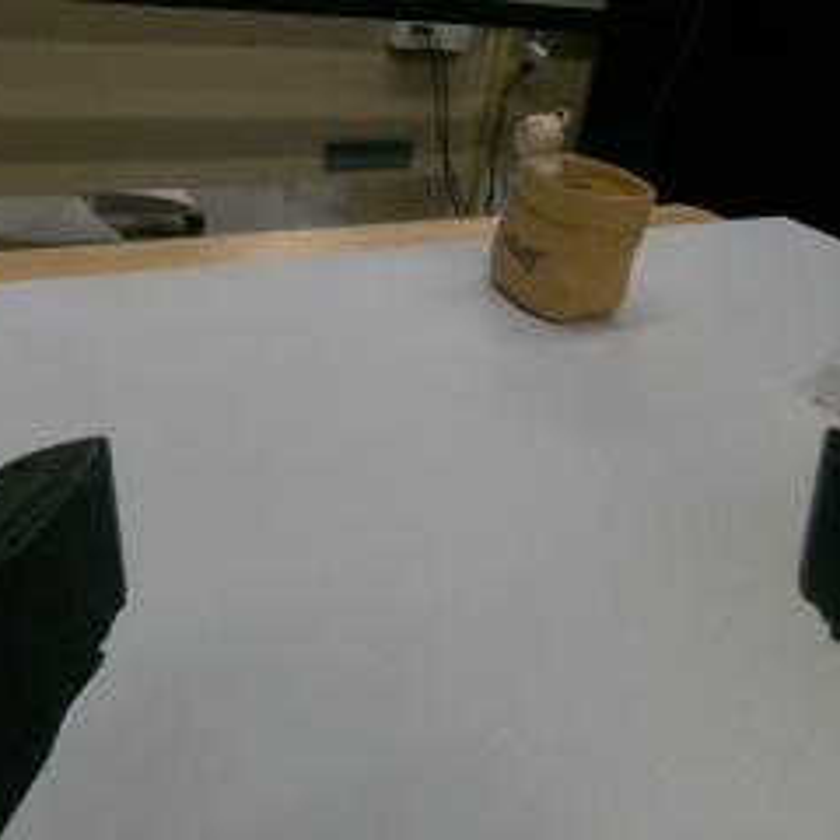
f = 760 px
Question: Let's figure out how wide the tan pot is. Report lengths in cm. Roughly is fine. Leave out the unit.
Answer: 7

Question: Estimate the distance from the camera to the tan pot. Report lengths in cm. Roughly is fine. Leave out the unit.
Answer: 41

